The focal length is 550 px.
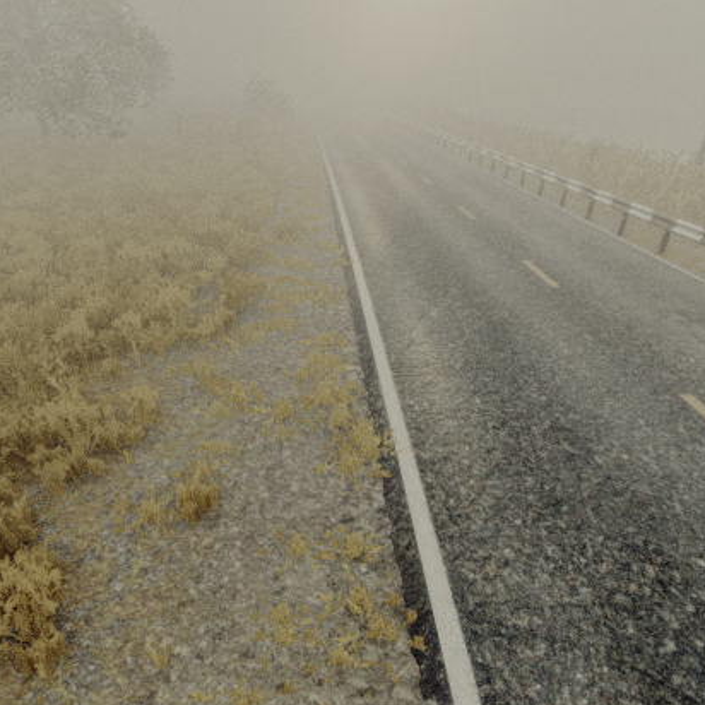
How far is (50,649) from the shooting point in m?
3.29

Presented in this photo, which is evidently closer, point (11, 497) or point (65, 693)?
point (65, 693)

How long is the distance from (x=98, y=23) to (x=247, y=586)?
3104cm

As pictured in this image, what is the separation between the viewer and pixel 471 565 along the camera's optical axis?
4.28 meters

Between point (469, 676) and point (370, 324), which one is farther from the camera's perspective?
point (370, 324)

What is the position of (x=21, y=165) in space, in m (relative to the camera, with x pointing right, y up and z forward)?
(-12.59, 7.03, 20.68)

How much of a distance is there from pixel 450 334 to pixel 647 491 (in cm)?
383

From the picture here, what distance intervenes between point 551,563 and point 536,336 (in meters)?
4.73

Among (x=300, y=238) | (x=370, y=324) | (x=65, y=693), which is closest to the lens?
(x=65, y=693)

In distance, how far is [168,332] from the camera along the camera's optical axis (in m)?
7.74

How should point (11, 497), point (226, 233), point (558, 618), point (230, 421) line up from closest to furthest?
1. point (558, 618)
2. point (11, 497)
3. point (230, 421)
4. point (226, 233)

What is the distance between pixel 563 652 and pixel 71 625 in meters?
3.44

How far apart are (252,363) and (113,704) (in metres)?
4.91

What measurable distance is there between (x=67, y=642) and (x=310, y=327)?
239 inches

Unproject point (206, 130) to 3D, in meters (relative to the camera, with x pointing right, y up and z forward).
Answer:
(-8.32, 12.27, 31.60)

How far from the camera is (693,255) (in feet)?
49.0

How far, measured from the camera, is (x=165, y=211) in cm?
1423

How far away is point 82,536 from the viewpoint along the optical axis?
14.5ft

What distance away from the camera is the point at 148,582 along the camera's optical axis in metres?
4.03

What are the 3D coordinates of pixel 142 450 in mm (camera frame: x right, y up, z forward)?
(-2232, -1050, 5577)

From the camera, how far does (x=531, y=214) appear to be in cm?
1732

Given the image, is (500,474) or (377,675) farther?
(500,474)

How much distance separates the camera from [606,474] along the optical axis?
17.8 ft
